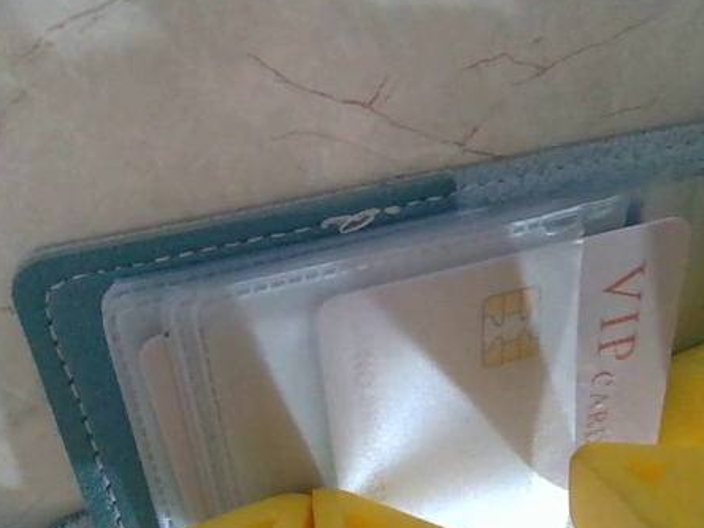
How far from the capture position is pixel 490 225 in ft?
0.276

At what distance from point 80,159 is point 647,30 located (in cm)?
7.6

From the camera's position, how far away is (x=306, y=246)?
8.0 centimetres

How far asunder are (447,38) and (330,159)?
21mm

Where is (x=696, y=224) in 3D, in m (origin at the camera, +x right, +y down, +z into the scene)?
(0.053, -0.006, 0.099)

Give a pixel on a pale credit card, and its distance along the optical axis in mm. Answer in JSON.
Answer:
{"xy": [470, 395], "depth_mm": 90}

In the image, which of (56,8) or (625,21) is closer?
(56,8)

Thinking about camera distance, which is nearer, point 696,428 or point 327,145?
point 327,145

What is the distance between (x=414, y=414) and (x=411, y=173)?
3.4 centimetres

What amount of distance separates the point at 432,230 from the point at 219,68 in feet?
0.110

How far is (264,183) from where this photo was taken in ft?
0.258

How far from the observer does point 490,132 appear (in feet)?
0.283

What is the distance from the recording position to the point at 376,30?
0.249 feet

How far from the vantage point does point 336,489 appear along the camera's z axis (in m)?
0.087

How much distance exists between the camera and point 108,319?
0.075 meters

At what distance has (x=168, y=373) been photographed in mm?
77

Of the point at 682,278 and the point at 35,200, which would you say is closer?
the point at 35,200

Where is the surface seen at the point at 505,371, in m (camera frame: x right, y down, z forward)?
(0.022, 0.016, 0.091)
